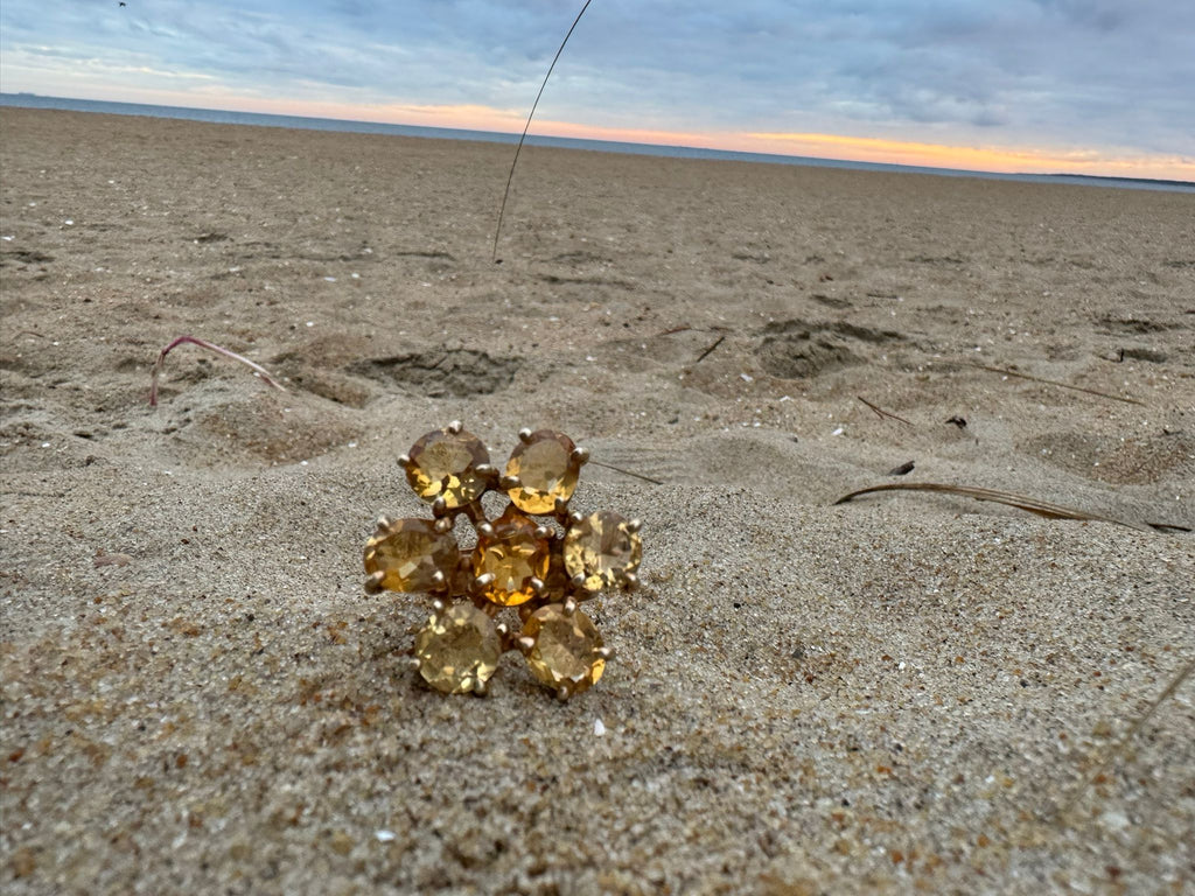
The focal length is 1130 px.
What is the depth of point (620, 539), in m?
0.10
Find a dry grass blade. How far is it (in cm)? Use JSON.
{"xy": [1013, 502], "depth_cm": 14.7}
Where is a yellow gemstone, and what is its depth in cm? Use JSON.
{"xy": [411, 555], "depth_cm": 9.7}
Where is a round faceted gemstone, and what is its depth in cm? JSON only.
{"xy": [510, 558], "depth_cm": 10.0}
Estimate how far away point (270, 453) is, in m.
0.18
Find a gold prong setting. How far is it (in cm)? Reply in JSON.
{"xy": [503, 561], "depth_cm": 9.9}
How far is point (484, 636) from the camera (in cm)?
9.6
